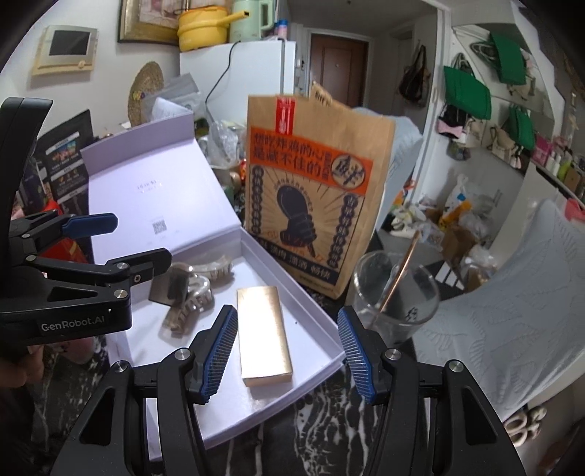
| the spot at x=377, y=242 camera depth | 40.4 cm |
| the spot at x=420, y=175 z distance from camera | 159.2 cm |
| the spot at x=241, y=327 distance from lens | 20.2 cm |
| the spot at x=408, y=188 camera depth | 168.0 cm |
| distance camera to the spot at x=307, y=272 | 29.5 cm |
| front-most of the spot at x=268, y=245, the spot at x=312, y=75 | the spot at x=268, y=245 |
